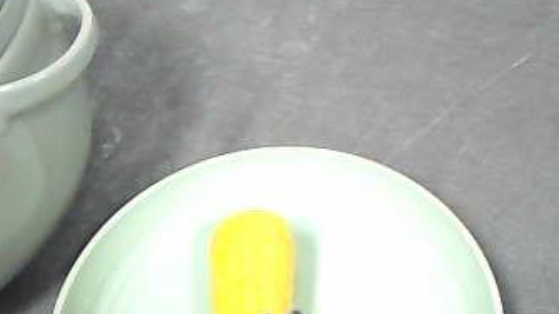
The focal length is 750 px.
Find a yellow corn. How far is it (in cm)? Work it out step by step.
Location: (252, 253)
Endpoints: (212, 286), (292, 286)
Size in pixels = 292 - 212 = 80 px
Actual size ≈ 3.6 cm
Distance = focal length · actual size / size in pixels = 750 · 3.6 / 80 = 33.8 cm
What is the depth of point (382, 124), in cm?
44.1
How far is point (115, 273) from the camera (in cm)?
37.2
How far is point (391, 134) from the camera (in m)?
0.436
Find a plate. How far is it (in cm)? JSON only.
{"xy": [396, 286], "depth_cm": 36.3}
